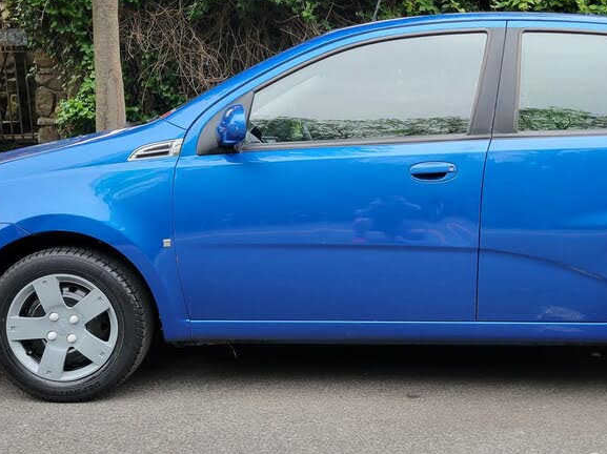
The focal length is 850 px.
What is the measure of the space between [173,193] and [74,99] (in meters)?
6.22

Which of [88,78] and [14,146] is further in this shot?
[14,146]

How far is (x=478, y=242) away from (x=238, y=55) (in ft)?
20.0

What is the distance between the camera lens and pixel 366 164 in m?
3.86

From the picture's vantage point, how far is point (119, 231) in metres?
3.99

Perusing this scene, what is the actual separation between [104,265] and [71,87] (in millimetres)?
6504

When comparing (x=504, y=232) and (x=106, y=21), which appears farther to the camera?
(x=106, y=21)

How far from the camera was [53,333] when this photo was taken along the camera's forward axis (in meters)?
4.09

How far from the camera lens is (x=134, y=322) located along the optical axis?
404 centimetres

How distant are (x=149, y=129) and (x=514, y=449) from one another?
7.29ft

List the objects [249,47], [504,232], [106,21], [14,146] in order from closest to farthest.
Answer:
[504,232] < [106,21] < [249,47] < [14,146]

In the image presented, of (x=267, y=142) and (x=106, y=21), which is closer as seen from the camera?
(x=267, y=142)

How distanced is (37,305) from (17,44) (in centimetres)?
830

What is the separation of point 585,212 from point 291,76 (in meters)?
1.52

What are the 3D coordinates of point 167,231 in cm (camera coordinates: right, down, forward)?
(-62, 2, 399)

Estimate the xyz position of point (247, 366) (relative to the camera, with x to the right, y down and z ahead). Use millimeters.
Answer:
(-295, 751, 4639)

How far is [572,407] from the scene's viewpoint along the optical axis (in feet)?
12.9

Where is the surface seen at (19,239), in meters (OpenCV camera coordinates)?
(-1.30, 0.05, 4.09)

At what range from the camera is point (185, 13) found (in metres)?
9.35

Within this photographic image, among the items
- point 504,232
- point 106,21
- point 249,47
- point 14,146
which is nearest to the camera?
point 504,232

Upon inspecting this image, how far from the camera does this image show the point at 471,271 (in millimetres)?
3832

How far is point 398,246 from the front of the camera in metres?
3.85

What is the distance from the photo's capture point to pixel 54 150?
425cm
